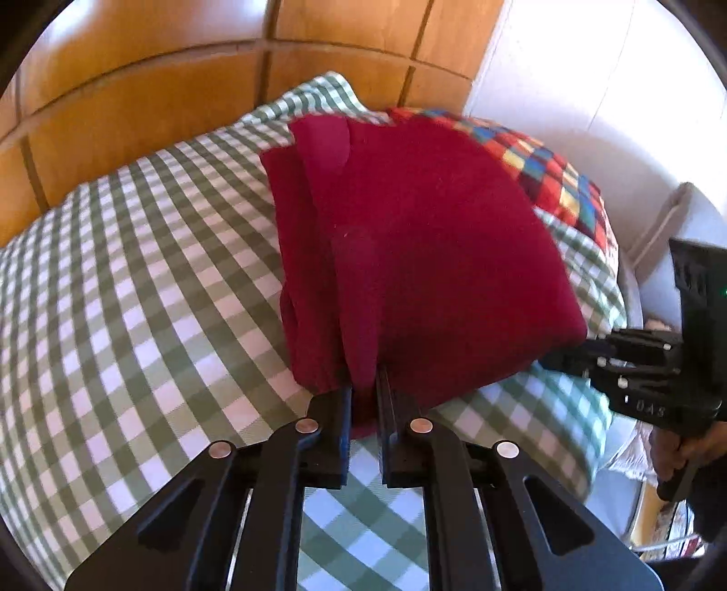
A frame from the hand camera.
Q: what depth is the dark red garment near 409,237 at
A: The estimated depth of the dark red garment near 409,237 from the camera is 12.7 centimeters.
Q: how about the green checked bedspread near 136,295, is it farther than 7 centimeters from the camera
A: yes
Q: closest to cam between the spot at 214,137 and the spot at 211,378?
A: Between the spot at 214,137 and the spot at 211,378, the lens is nearest to the spot at 211,378.
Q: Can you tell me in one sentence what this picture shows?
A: A black gripper is holding a dark red piece of fabric above a bed with a green-and-white checked cover, with another black gripper touching the fabric from the right.
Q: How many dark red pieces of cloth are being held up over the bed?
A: Just one
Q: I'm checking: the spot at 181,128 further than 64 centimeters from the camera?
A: no
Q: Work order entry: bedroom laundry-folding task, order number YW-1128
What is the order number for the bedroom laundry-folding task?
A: YW-1128
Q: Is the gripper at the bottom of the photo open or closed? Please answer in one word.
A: Closed
